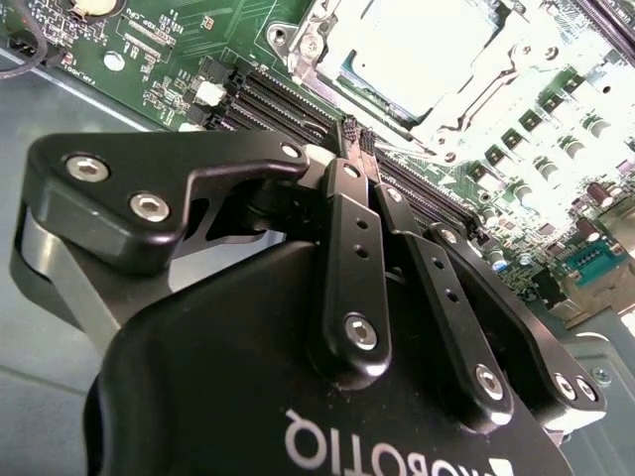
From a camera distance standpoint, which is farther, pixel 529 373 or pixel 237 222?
pixel 237 222

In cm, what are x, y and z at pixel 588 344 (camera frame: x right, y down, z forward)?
(13.7, 5.4, 19.5)

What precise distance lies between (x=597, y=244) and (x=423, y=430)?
20.1 centimetres

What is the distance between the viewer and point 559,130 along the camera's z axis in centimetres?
17.5

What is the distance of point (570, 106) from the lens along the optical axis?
0.540ft

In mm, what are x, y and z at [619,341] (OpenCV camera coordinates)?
(151, 52, 193)

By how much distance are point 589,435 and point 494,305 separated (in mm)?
108

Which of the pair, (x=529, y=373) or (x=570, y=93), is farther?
(x=570, y=93)

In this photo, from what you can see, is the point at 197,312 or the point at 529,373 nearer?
the point at 197,312

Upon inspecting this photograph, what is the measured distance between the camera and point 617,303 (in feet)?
0.661

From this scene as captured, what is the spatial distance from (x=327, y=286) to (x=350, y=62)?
111 mm

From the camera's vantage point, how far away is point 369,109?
0.557 feet

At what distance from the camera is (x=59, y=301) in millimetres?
84

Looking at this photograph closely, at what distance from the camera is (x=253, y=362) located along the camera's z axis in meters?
0.064

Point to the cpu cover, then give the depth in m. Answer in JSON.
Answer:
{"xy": [322, 45], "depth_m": 0.151}

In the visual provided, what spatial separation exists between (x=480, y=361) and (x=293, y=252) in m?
0.047

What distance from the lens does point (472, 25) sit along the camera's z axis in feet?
0.474

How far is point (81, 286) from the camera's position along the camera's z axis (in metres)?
0.072
